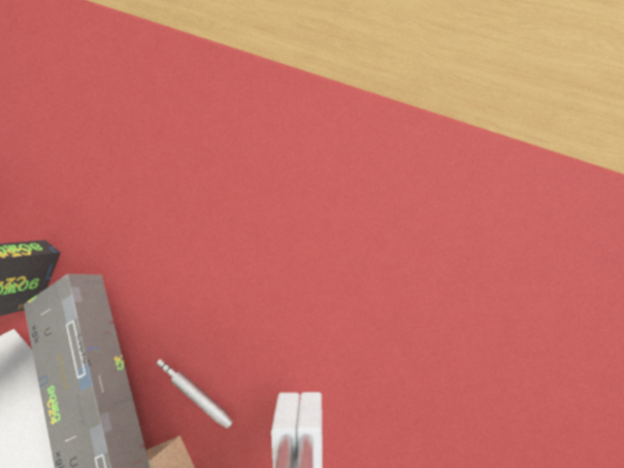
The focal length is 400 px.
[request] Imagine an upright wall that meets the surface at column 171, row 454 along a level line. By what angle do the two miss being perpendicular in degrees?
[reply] Approximately 90 deg.
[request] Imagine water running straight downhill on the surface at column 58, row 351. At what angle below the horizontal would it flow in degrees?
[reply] Approximately 12 deg.
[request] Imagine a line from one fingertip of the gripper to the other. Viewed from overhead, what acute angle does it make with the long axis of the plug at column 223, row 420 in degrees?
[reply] Approximately 33 deg.
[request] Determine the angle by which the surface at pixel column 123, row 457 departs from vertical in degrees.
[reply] Approximately 0 deg.
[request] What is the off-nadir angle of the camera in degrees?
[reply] Approximately 21 deg.
